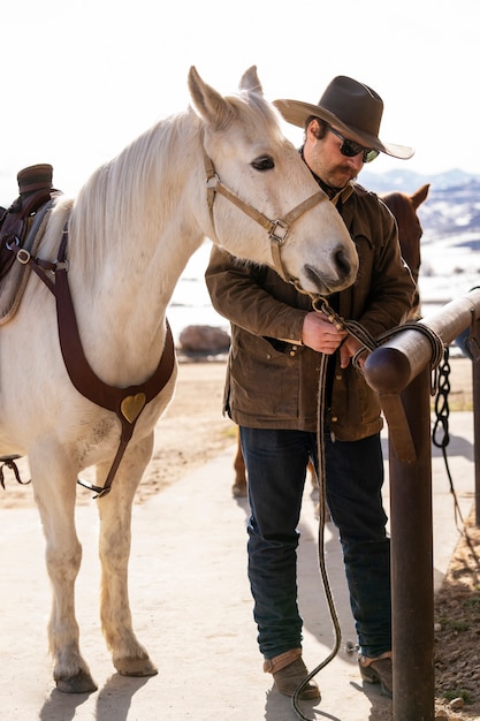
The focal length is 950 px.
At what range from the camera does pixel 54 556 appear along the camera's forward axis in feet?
11.3

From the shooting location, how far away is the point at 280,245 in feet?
9.46

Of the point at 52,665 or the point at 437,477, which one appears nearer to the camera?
the point at 52,665

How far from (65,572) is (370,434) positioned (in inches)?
48.0

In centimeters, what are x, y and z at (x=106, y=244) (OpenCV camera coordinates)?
(-47, -41, 336)

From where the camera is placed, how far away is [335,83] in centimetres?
324

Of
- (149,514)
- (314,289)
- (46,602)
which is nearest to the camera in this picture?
(314,289)

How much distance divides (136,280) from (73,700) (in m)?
1.50

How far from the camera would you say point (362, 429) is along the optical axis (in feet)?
10.6

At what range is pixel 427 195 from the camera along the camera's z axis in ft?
19.7

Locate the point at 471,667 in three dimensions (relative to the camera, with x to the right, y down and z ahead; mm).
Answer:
(824, 1093, 3387)

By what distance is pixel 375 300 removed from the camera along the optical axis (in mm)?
3268

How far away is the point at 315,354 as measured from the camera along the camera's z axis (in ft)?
10.6

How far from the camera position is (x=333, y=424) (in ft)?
10.6

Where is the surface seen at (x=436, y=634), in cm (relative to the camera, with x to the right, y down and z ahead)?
(78, 109, 378)

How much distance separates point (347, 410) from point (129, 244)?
94 centimetres

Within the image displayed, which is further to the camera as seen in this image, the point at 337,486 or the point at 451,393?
the point at 451,393

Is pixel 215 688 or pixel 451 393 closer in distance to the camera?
pixel 215 688

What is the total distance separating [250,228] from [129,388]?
2.54 feet

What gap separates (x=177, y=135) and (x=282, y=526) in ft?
4.52

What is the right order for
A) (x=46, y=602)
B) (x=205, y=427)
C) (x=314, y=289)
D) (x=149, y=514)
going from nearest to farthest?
(x=314, y=289), (x=46, y=602), (x=149, y=514), (x=205, y=427)

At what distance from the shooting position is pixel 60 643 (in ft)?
11.5

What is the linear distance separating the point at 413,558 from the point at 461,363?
1391 centimetres
